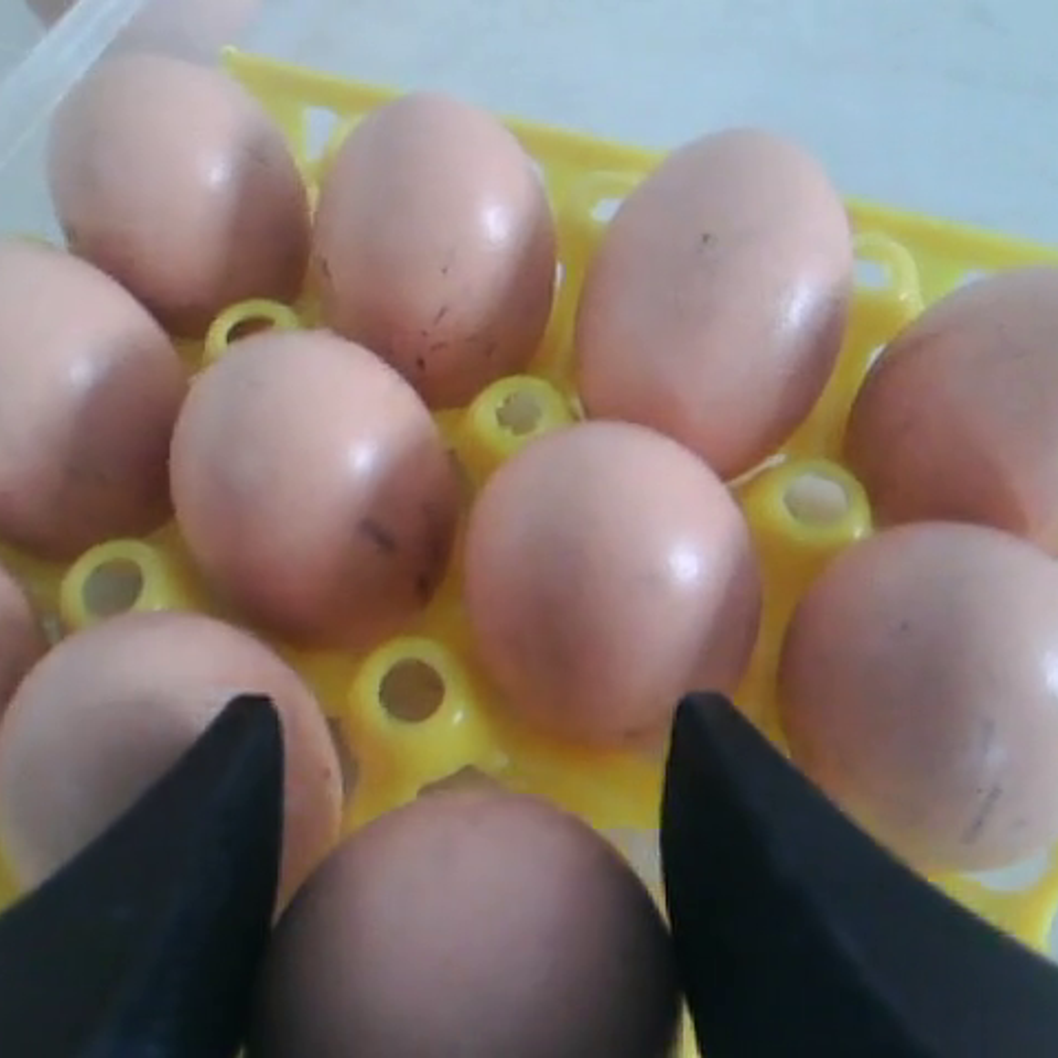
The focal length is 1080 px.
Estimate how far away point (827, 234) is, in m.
0.18
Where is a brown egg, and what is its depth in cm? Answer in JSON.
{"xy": [463, 948], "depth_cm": 9.3}
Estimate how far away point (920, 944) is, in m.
0.07
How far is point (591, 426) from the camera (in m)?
0.16
